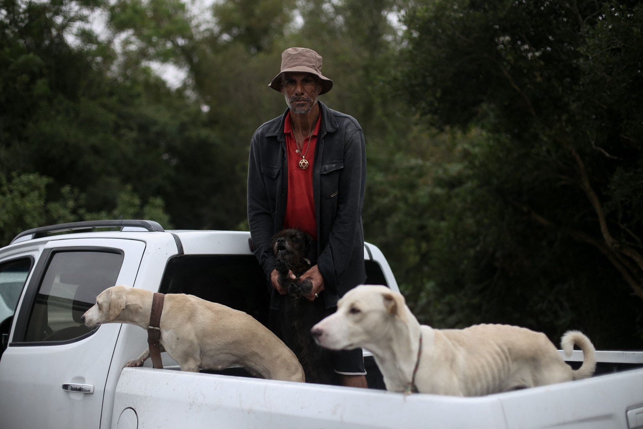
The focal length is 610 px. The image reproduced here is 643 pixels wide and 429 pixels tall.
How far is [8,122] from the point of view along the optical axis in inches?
560

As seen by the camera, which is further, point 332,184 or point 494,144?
point 494,144

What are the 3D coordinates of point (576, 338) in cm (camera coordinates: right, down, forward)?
(109, 53, 258)

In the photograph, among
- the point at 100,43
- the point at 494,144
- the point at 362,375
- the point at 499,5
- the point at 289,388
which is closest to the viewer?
the point at 289,388

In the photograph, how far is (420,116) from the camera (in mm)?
7445

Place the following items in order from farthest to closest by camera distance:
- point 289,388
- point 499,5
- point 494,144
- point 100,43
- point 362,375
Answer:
point 100,43 > point 494,144 > point 499,5 > point 362,375 > point 289,388

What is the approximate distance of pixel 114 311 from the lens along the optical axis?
2859 mm

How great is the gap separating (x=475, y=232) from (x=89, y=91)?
12.8 m

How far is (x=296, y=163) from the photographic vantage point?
11.1 feet

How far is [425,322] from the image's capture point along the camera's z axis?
35.1 feet

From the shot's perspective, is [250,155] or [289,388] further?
[250,155]

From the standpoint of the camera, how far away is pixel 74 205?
1502 cm

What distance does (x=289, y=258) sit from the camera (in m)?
3.16

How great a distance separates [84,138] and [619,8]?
14470mm

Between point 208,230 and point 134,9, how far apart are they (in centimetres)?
1770

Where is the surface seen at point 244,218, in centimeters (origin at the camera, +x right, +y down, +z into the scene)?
(-307, 16, 2427)

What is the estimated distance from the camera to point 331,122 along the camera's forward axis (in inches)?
133

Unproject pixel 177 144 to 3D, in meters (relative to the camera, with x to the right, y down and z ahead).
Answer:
(-5.73, -2.80, 24.14)

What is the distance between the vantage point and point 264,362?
9.99 ft

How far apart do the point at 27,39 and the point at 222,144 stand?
38.8ft

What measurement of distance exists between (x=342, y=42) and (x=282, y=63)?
17.1 m

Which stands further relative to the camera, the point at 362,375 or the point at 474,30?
the point at 474,30

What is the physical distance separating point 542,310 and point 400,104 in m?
4.22
